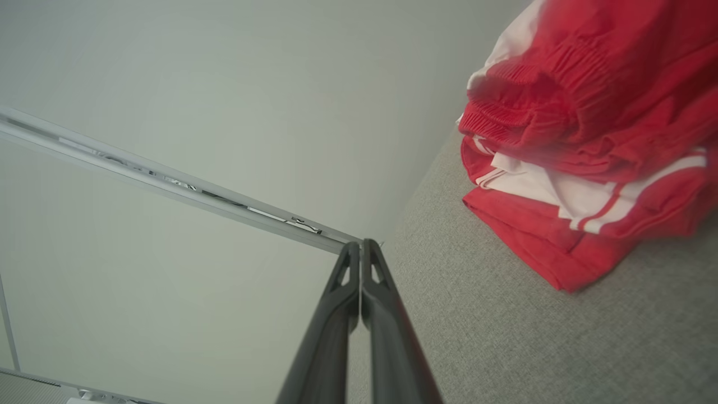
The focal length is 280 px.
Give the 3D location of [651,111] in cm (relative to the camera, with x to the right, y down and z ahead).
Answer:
(13.6, -4.1, 11.8)

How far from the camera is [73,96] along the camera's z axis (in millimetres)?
496

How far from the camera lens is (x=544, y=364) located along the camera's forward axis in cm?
14.3

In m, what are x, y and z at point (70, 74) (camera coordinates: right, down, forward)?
(-0.530, -0.235, 0.481)

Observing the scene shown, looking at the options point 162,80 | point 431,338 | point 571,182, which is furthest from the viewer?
point 162,80

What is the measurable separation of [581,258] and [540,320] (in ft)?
0.138

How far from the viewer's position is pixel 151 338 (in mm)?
778

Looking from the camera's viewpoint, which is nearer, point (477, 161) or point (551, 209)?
point (551, 209)

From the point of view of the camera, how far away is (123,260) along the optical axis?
2.154 ft

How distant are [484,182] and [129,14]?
637 millimetres

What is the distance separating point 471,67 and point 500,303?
539 millimetres

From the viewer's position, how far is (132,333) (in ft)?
2.513

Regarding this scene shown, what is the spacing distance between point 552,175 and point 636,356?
0.099 metres

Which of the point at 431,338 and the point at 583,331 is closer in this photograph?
the point at 583,331

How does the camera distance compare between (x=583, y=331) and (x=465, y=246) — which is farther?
(x=465, y=246)

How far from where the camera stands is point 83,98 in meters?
0.500

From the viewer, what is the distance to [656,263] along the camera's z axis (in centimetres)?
11.5

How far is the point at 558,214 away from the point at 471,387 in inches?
4.95

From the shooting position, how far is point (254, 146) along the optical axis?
0.584 meters

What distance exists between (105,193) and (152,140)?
0.168 m

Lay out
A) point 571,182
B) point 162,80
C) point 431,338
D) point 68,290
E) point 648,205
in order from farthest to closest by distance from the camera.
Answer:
1. point 68,290
2. point 162,80
3. point 431,338
4. point 571,182
5. point 648,205

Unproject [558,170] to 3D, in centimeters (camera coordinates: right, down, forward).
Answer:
(11.8, -1.8, 15.5)

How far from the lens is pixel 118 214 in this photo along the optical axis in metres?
0.601
